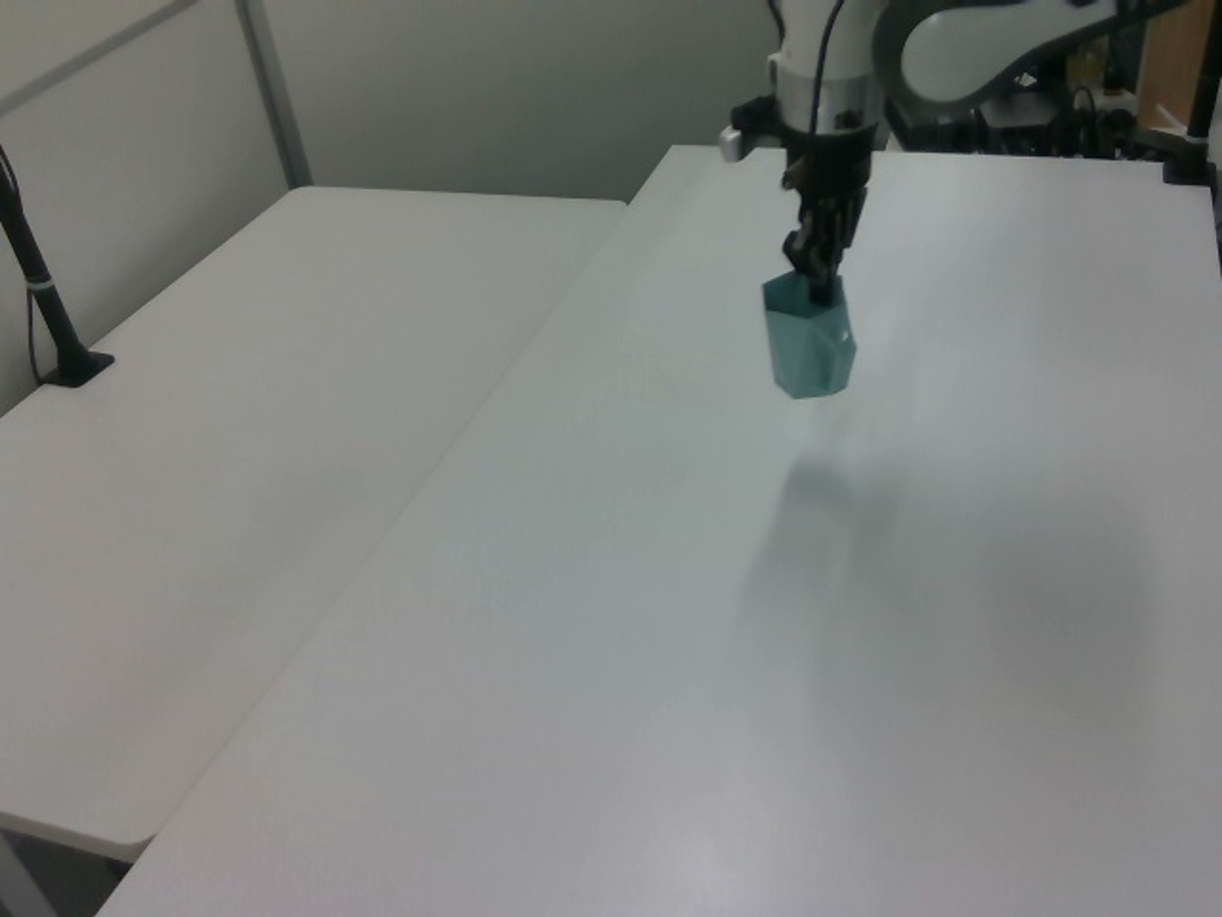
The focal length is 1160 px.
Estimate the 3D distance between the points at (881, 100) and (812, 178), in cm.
8.4
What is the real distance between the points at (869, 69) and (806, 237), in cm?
15.4
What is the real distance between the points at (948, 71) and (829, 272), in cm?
28.7
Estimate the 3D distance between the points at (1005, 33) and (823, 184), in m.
0.22
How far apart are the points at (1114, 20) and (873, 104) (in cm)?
20.7
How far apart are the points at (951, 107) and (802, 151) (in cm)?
17.0
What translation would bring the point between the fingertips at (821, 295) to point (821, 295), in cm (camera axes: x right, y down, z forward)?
-0.4, 0.3, -2.0
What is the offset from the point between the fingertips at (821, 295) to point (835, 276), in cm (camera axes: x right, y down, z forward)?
0.9, -1.6, -1.8
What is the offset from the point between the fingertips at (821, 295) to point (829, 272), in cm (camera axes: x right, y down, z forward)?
0.1, -1.7, -3.2
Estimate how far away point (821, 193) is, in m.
1.01
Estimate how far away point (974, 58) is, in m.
0.81
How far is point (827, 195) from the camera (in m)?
1.02
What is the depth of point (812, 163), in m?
0.99
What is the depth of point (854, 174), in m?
1.00
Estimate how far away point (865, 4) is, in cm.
89.6
